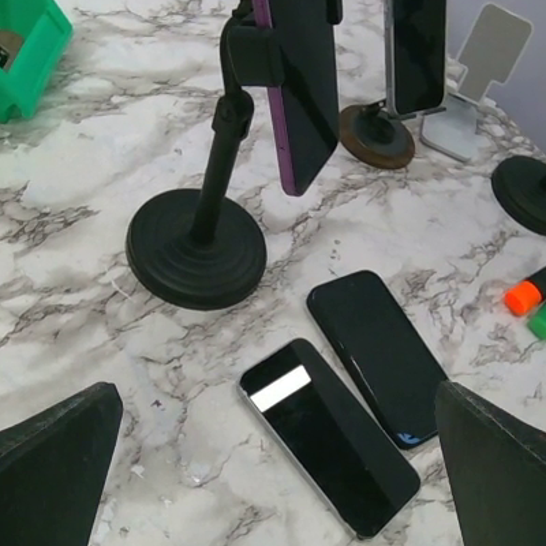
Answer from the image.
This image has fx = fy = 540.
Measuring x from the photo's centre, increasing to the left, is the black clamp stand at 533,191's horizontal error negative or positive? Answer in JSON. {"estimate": "negative"}
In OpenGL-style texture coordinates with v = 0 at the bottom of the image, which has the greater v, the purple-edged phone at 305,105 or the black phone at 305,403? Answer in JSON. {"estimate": "the purple-edged phone"}
